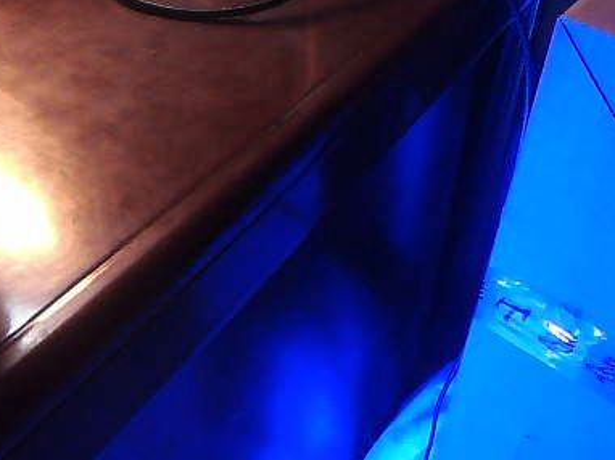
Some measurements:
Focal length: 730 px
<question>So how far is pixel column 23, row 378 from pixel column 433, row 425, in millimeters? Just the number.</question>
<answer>725</answer>
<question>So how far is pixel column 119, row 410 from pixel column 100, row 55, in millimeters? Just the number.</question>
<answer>170</answer>
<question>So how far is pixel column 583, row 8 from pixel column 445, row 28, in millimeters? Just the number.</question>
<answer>81</answer>
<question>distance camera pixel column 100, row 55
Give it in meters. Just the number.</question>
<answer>0.34</answer>
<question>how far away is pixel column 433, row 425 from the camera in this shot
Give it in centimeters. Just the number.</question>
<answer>88</answer>
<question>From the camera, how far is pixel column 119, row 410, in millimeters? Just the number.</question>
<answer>254</answer>
